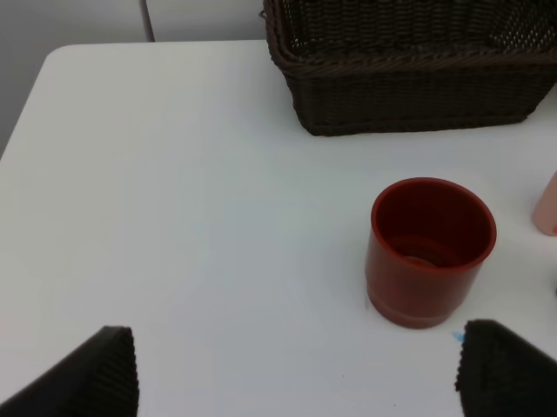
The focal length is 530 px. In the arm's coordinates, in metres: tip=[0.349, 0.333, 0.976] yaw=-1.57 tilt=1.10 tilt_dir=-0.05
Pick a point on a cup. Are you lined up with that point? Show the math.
Cup: at (432, 247)
Going straight down, the gripper lands: below the image
Error right in the image ~ 0.143 m
Error up in the image ~ 0.202 m
Image right, in the arm's axes = (cos(yaw), sin(yaw)) = (cos(-1.57), sin(-1.57)) = (0.001, -1.000)
Image up, in the arm's axes = (-sin(yaw), cos(yaw)) = (1.000, 0.001)
Move = error right * image right + error up * image up = 0.143 * (0.001, -1.000) + 0.202 * (1.000, 0.001) = (0.202, -0.143) m
Goal = tip + move = (0.349, 0.333) + (0.202, -0.143) = (0.551, 0.190) m
Distance to move = sqrt(0.202**2 + (-0.143)**2) = 0.247 m
Lined up (within 0.02 m)? 0.247 >= 0.02, so no
